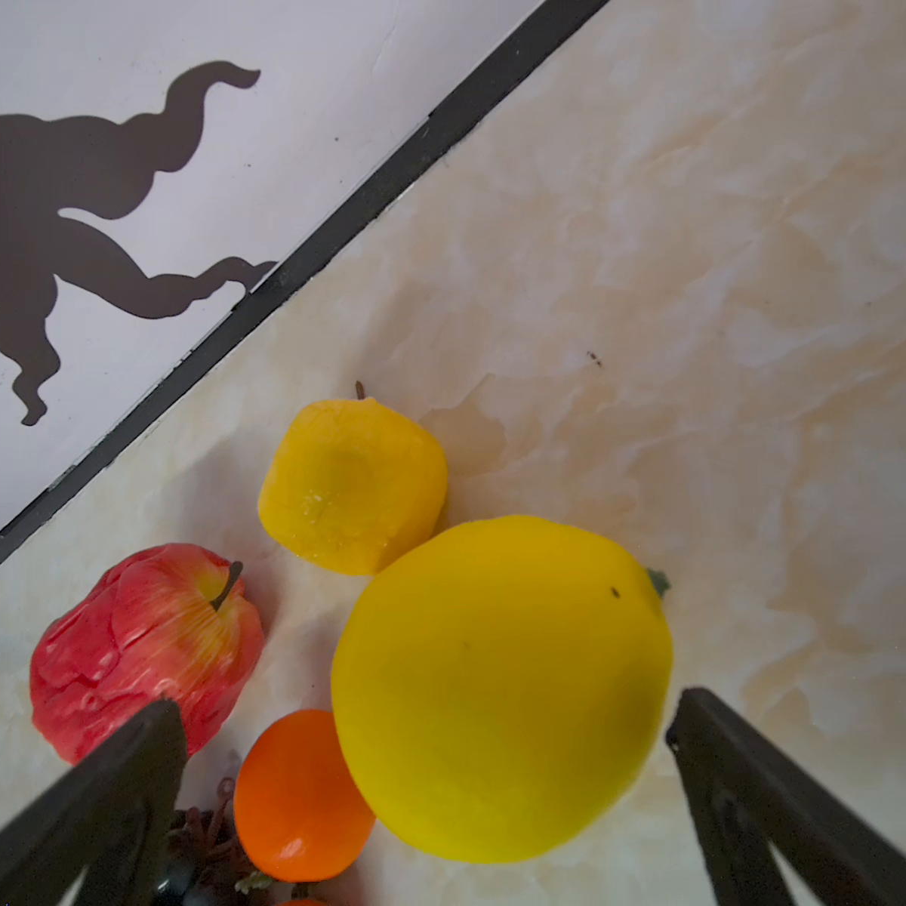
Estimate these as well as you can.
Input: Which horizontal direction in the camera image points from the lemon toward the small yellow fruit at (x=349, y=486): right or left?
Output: Left
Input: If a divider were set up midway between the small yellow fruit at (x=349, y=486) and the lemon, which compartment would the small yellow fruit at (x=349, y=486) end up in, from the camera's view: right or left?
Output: Left
